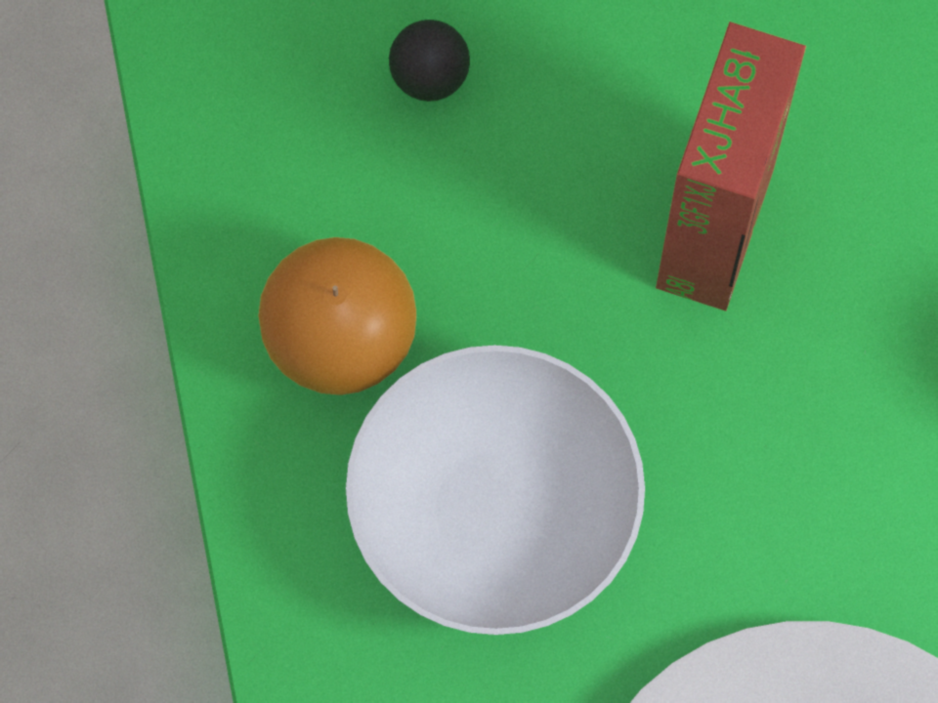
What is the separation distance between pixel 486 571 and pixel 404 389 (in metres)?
0.102

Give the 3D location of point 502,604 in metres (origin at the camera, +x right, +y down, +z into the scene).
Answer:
(0.017, 0.128, 1.825)

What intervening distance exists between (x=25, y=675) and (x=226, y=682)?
5.61 inches

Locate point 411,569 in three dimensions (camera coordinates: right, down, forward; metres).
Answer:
(-0.029, 0.110, 1.828)

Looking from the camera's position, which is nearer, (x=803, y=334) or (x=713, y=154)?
(x=713, y=154)

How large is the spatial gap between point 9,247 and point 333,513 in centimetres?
87.4

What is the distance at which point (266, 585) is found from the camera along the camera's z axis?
6.039 feet

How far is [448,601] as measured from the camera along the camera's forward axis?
71.69 inches

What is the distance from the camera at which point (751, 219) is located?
178.4cm

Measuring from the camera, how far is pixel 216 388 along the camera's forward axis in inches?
73.65

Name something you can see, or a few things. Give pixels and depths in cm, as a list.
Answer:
- ball (429, 60): 187.9 cm
- box (728, 165): 171.8 cm

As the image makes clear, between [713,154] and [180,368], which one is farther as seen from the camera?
[180,368]

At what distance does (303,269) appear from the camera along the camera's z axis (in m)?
1.817

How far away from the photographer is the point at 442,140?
191.1cm

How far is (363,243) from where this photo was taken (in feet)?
6.027

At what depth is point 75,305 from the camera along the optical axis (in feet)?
8.711

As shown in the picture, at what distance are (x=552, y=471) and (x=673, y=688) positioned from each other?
5.16 inches
